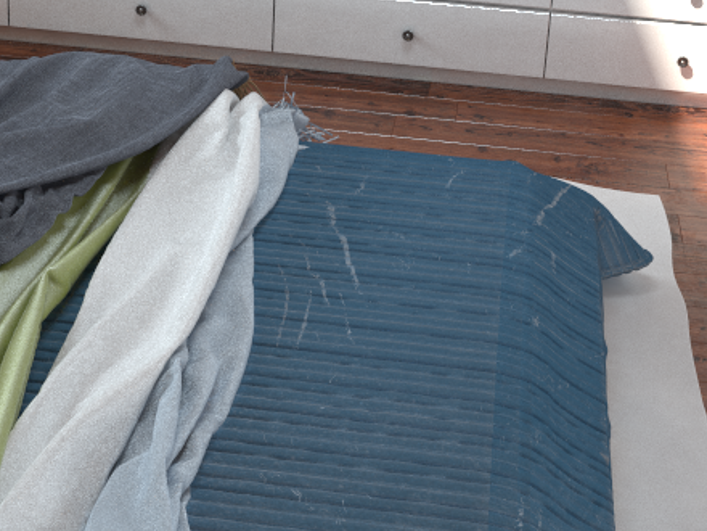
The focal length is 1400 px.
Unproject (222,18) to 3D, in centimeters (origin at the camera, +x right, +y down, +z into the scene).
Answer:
(-38, -69, 397)

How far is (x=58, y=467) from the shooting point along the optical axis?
6.44 ft

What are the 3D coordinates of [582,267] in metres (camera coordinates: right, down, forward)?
(0.44, 0.00, 2.75)

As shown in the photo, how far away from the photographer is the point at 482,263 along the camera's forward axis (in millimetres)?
2596

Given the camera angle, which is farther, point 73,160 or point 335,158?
point 335,158

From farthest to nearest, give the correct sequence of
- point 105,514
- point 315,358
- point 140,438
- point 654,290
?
point 654,290 > point 315,358 > point 140,438 > point 105,514

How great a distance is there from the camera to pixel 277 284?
2504 mm

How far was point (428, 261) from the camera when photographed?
8.50 ft

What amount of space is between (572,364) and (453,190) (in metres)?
0.52

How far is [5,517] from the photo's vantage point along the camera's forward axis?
74.1 inches

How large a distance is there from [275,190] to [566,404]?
0.72m

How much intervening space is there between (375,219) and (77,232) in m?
0.56

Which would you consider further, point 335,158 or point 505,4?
point 505,4

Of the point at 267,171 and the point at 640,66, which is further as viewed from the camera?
the point at 640,66

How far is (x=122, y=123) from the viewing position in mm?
2711

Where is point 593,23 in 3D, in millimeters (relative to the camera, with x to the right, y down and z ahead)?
(666, -659, 3830)

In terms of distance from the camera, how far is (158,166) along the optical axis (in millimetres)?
2743

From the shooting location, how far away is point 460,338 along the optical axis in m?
2.39

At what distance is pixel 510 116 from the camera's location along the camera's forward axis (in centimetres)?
384

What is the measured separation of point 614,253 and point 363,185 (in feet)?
1.93

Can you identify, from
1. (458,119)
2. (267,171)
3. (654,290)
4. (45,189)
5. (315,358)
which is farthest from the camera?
(458,119)

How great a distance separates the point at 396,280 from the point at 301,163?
0.47m

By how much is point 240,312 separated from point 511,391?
46 centimetres
